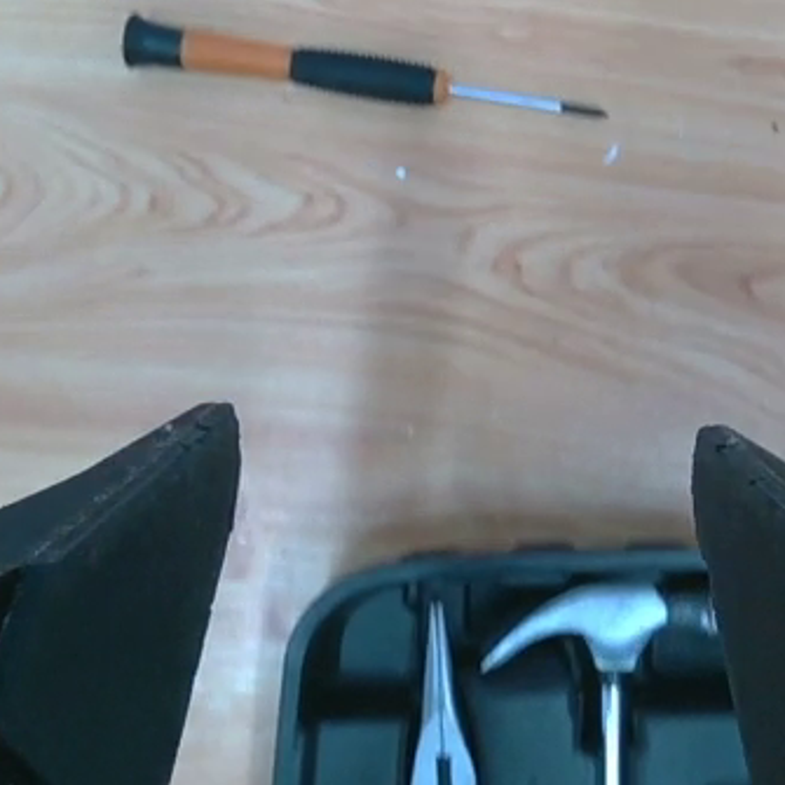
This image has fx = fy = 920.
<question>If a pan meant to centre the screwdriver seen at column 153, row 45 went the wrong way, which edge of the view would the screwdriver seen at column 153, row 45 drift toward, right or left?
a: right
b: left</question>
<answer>b: left</answer>
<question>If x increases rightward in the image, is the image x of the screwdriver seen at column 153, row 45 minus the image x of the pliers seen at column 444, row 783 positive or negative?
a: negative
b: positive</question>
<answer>a: negative</answer>
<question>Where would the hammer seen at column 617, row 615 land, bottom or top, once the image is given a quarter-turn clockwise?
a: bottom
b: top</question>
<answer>a: bottom</answer>
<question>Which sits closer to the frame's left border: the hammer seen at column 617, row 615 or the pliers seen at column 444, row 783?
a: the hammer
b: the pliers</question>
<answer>b: the pliers</answer>
